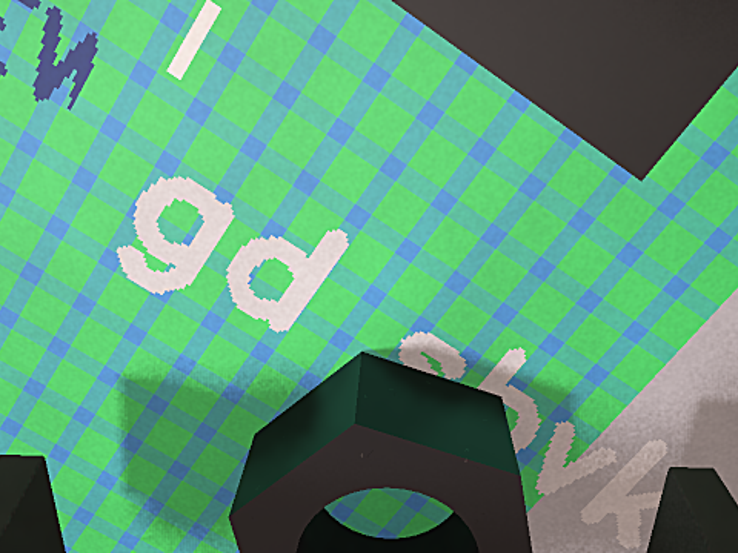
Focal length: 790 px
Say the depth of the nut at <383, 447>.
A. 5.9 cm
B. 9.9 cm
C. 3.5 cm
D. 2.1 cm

B

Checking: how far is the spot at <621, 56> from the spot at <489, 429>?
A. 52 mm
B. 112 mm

A

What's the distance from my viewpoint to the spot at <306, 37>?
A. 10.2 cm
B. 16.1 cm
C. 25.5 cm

A

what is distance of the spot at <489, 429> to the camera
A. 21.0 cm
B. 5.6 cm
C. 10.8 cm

C

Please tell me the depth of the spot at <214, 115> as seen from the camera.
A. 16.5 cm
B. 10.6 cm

B

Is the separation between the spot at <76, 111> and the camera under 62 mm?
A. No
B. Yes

A

